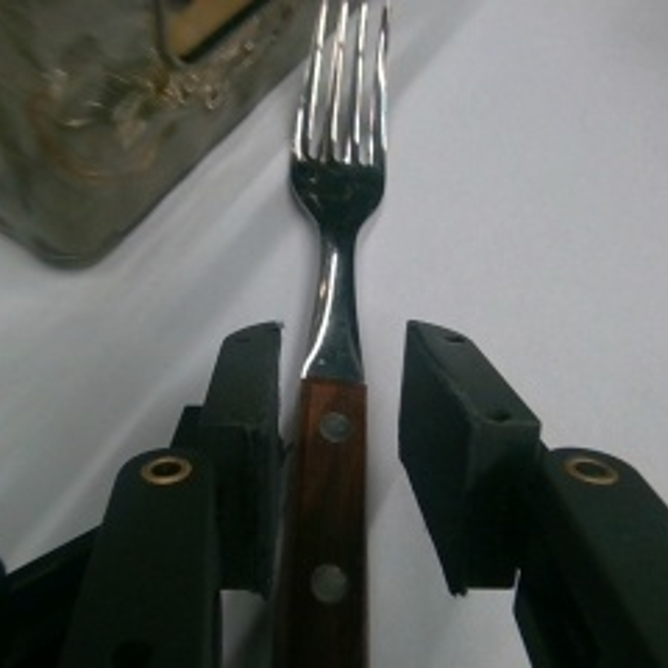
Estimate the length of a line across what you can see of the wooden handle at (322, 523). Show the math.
Real span ≈ 1.1 cm
Edge pixels: (288, 523), (363, 523)
Span in the image = 363 - 288 = 75 px
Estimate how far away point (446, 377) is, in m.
0.080
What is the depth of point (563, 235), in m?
0.154
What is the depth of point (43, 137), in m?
0.104
